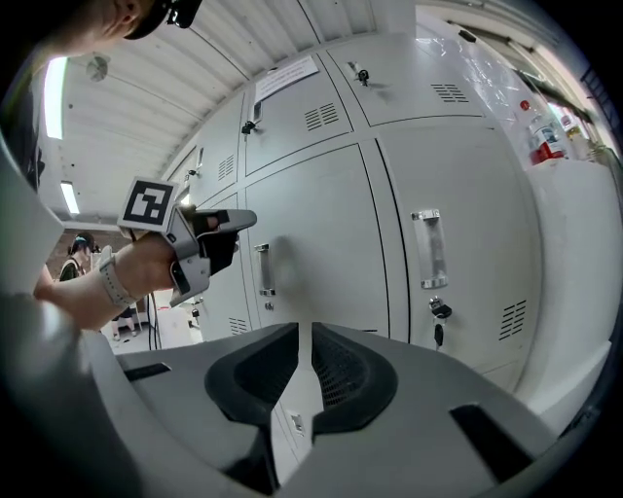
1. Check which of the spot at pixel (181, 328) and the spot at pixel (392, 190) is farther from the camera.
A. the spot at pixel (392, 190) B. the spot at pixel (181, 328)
B
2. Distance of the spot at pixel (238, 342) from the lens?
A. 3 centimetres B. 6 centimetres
B
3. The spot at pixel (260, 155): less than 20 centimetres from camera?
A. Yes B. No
B
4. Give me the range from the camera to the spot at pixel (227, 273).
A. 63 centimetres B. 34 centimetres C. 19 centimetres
B
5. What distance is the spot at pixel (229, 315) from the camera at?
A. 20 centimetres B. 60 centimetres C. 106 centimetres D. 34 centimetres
D
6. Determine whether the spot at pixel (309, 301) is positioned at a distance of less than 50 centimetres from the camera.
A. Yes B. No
A
